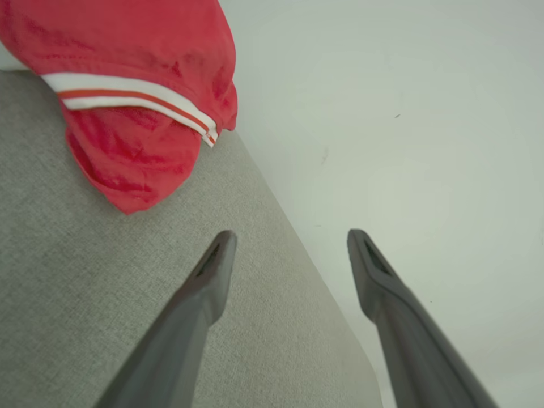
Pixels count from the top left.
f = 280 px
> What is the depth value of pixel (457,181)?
~59.6 cm
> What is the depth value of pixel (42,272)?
~12.9 cm
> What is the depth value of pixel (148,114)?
~17.3 cm
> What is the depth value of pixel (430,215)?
~64.3 cm
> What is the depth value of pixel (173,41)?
~15.2 cm
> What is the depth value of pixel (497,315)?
~77.2 cm
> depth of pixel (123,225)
~17.2 cm
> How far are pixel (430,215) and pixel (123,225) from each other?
~66.8 cm
